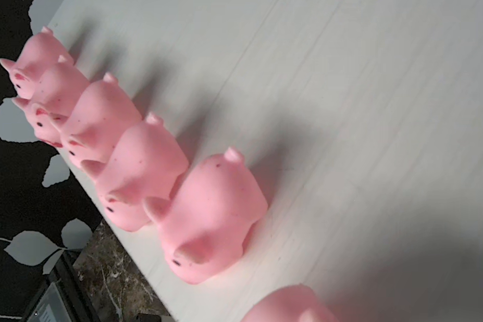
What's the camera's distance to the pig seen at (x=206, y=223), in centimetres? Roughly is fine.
12 cm
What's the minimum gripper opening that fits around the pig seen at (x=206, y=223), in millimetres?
39 mm
